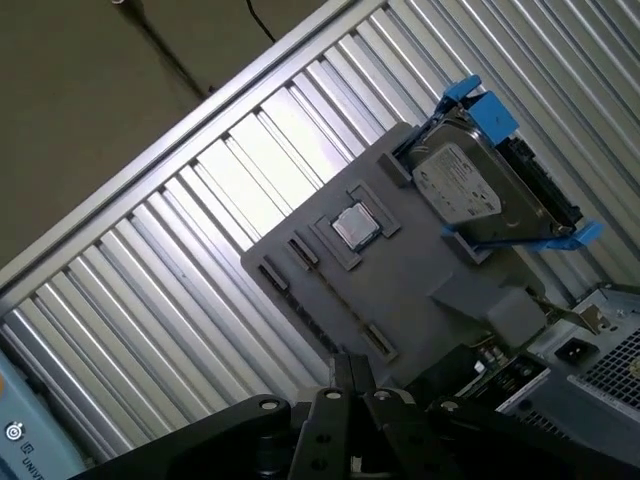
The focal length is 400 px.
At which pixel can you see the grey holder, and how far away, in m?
[420,280], 0.370 m

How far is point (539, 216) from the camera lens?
0.756 ft

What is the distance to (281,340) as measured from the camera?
376mm

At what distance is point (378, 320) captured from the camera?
369mm

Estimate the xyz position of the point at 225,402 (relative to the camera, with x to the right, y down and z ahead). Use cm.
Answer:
(-9.1, 15.0, 37.5)

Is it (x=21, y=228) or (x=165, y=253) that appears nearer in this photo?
(x=165, y=253)

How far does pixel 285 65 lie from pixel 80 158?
3.140 feet

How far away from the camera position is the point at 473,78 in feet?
0.695

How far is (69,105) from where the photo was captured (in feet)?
3.530

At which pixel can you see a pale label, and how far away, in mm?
[455,186], 292 mm

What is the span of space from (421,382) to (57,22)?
132.7 cm

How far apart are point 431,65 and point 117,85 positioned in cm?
101.1

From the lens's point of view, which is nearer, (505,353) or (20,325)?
(505,353)

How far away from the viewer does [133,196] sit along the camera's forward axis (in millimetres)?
370

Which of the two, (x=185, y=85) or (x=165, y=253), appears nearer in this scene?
(x=165, y=253)

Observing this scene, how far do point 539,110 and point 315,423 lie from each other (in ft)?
1.298

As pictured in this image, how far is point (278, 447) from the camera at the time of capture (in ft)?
0.326

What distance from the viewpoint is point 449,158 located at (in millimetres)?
270

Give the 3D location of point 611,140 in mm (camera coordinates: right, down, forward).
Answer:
(281, -101, 378)
